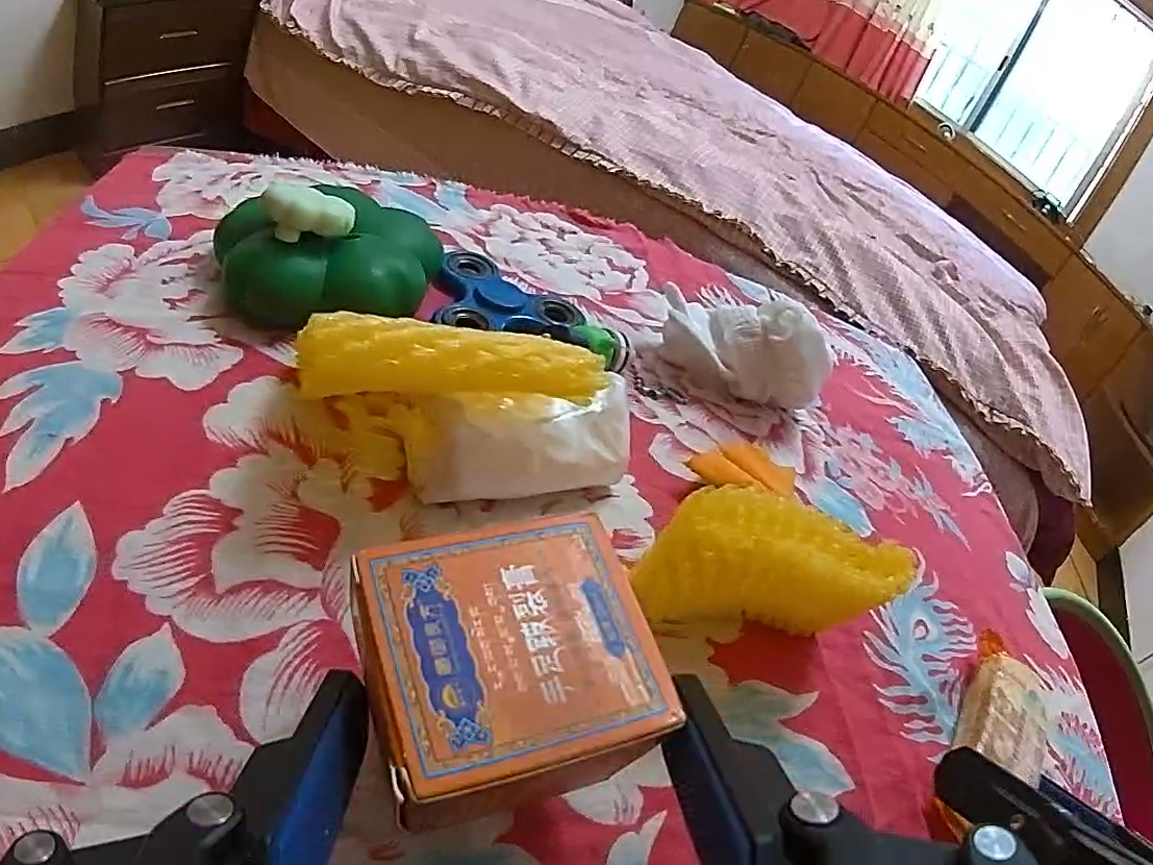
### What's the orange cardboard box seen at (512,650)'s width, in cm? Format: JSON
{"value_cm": 5.0}

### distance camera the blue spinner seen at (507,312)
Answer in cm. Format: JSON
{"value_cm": 25.9}

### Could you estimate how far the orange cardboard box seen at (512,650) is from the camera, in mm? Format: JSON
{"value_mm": 106}

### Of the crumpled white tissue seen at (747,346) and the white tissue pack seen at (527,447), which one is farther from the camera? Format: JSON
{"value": "crumpled white tissue"}

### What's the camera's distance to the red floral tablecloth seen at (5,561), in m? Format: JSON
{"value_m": 0.134}

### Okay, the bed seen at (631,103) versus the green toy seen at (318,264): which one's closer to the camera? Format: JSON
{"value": "green toy"}

